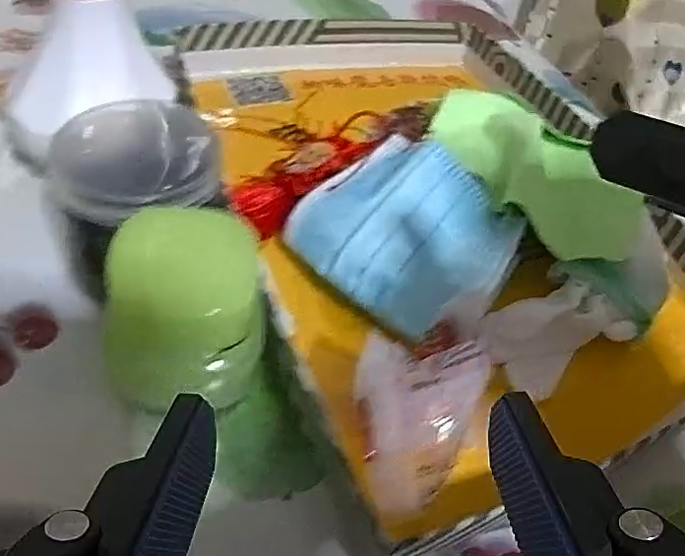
Report the depth value at point (100,530). [inches] A rough figure will do. Format: JSON
Answer: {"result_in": 3}
Which is closer: point (323,244), point (299,449)? Format: JSON
Answer: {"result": "point (299,449)"}
closest to cam between point (273,244) and point (154,415)? Format: JSON
Answer: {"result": "point (154,415)"}
Distance of point (59,147) from the lens in inches? A rough figure will do. Format: JSON
Answer: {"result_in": 8}
Distance of point (323,244) relative to point (154,415) in inches? A rough figure will do. Format: JSON
Answer: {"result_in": 4}
What depth would a depth sensor at the camera report for point (93,181) in inches? A rough figure will do. Format: JSON
Answer: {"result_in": 8}
Can you measure point (100,530) to point (273,244) in inches? A rough figure will do. Format: JSON
Answer: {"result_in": 8}
